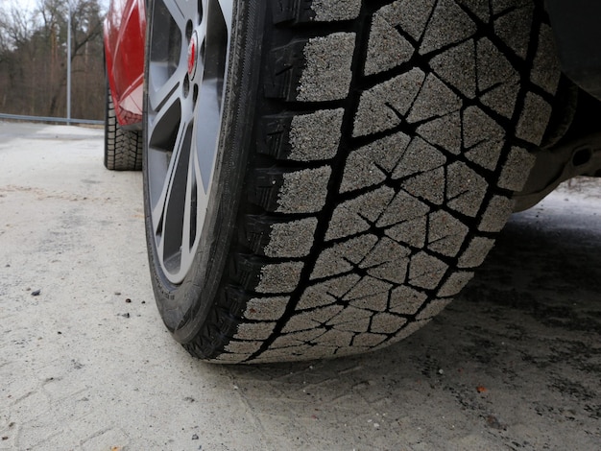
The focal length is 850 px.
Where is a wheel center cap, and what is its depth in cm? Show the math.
Position in the image: (193, 56)
Endpoints: (191, 78), (194, 32)
Span in pixels = sqrt((194 - 191)^2 + (78 - 32)^2) = 46 px
Physical span: about 6.5 cm
Depth = focal length * physical span / span in pixels = 850 * 6.5 / 46 = 120.1 cm
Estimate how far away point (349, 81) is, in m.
0.89
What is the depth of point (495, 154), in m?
0.94
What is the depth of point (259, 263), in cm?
95.6
